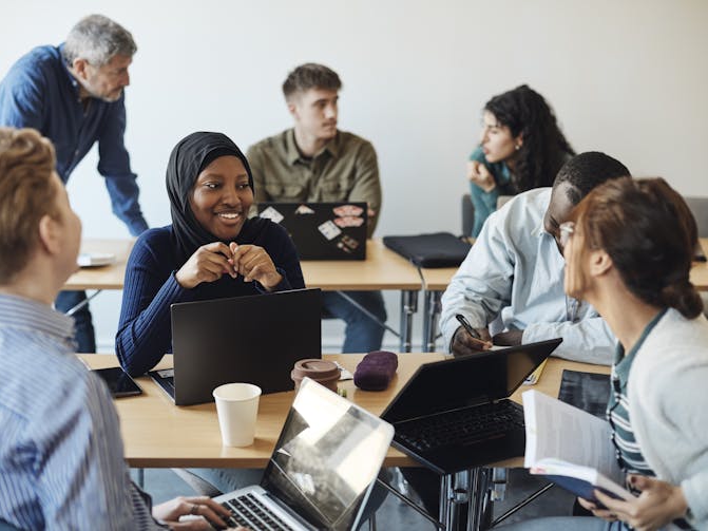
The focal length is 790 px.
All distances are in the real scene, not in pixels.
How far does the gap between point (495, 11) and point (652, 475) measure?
10.4 feet

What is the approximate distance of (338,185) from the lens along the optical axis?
144 inches

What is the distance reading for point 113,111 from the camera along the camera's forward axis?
3418 mm

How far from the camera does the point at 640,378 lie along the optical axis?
1.25 meters

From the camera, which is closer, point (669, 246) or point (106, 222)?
point (669, 246)

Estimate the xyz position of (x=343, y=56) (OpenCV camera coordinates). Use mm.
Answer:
(-53, -1052, 4000)

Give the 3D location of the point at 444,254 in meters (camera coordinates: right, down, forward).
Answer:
(0.34, -0.04, 2.94)

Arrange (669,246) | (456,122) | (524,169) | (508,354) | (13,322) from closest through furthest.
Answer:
(13,322), (669,246), (508,354), (524,169), (456,122)

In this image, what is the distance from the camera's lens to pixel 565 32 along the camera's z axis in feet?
13.3

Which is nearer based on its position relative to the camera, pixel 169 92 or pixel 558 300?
pixel 558 300

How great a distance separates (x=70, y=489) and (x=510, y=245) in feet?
4.89

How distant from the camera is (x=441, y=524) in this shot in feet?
5.44

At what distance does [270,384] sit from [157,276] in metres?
0.43

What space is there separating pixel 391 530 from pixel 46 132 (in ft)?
6.68

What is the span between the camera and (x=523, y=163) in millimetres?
3398

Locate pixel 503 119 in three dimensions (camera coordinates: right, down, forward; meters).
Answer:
(0.65, -0.63, 3.43)

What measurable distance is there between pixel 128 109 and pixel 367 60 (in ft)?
4.04

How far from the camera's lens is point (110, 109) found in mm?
3404

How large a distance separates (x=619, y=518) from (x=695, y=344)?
0.30 metres

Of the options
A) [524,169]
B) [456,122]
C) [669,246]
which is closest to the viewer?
[669,246]

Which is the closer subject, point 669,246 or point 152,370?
point 669,246

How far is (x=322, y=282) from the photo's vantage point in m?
2.77

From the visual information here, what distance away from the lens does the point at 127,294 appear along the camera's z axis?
191 centimetres
